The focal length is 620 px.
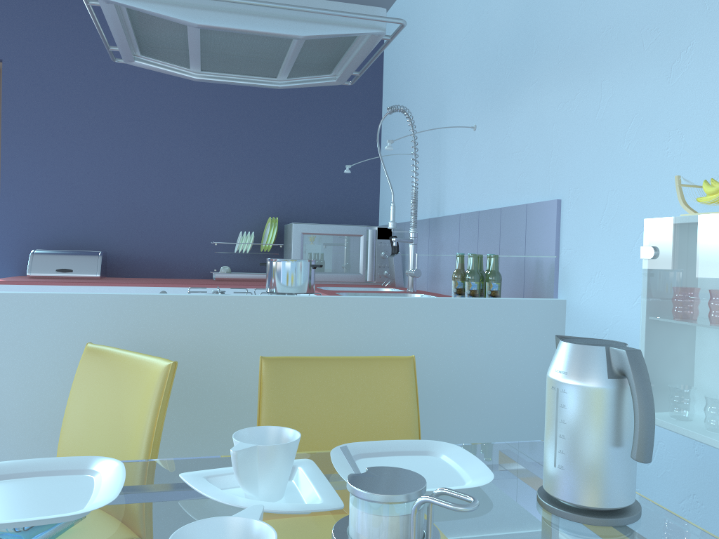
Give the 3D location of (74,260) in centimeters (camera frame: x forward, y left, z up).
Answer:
(339, 155, 5)

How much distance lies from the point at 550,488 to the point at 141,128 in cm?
348

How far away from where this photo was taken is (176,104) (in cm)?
377

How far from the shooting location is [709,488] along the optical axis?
140 cm

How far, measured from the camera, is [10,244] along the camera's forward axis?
3.57 m

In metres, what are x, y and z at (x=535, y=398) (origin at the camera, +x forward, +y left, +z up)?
(1.95, -0.55, -0.40)

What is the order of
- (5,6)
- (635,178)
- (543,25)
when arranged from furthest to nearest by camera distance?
(5,6) → (543,25) → (635,178)

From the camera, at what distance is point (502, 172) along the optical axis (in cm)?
242

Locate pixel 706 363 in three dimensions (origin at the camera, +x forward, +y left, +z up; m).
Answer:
(1.22, -0.68, -0.18)

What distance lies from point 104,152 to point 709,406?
343 cm

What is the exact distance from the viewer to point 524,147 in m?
2.25

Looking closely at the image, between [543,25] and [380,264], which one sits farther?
[380,264]

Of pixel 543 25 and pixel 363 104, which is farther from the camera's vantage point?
pixel 363 104

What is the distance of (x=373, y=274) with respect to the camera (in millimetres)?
3687

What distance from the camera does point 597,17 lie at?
1.85 meters

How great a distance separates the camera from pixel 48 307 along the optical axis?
1.60 meters

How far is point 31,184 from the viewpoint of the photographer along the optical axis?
358 centimetres

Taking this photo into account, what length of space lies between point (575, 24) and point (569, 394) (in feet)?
5.06

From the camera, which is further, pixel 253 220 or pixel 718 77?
pixel 253 220

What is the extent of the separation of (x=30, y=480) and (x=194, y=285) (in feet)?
7.96

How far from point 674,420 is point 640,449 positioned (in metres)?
0.64

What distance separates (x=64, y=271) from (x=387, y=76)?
2.25m

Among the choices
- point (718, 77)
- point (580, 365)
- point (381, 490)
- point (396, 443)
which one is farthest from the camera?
point (718, 77)
